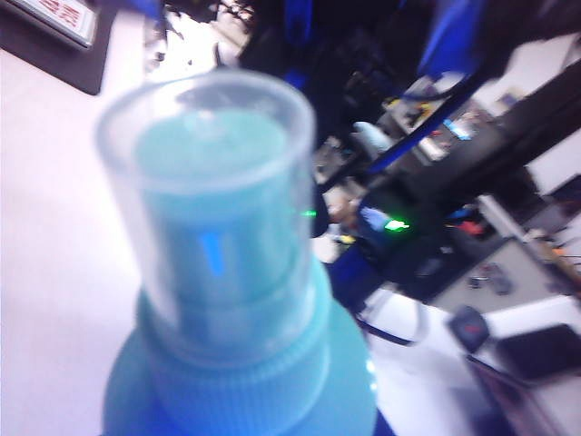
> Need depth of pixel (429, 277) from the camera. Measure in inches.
15.1
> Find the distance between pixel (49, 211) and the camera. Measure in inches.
10.4
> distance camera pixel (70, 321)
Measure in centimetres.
22.1
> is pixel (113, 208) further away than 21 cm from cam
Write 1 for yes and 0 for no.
1
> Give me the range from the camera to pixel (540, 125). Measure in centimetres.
35.6
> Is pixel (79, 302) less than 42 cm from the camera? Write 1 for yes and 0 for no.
1
